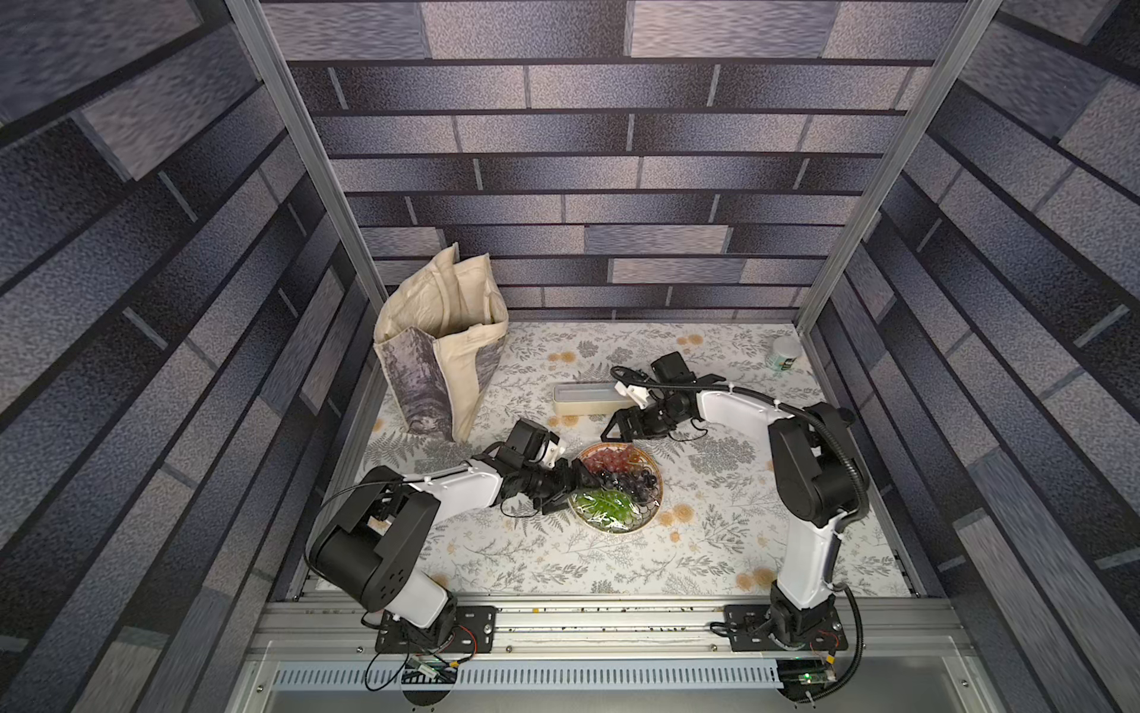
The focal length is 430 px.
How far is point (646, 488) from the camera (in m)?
0.88
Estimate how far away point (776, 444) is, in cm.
54.2
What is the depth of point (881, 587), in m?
0.81
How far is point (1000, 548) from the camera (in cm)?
68.8
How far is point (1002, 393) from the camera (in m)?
0.68
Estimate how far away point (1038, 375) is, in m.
0.63
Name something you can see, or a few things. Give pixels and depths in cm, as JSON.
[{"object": "white green small can", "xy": [785, 350], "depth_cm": 108.5}]
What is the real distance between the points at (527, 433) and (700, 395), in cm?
29.9
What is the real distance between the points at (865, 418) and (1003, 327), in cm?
38.4
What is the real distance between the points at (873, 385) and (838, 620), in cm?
50.7
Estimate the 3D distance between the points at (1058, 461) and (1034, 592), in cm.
20.4
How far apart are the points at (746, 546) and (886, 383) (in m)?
0.47
